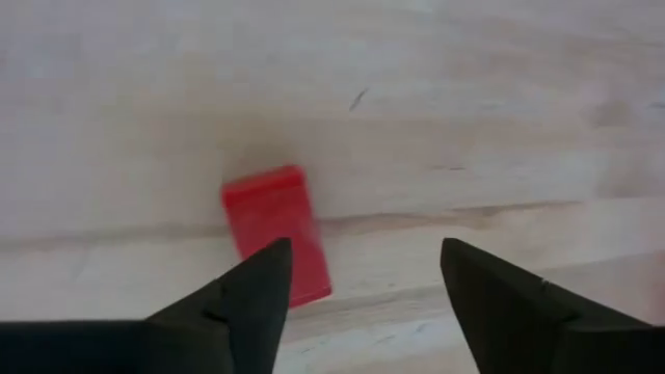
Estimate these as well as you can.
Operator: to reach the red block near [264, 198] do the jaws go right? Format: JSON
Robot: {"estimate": false}
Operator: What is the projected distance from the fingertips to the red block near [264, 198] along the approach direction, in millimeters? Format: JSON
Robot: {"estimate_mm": 31}
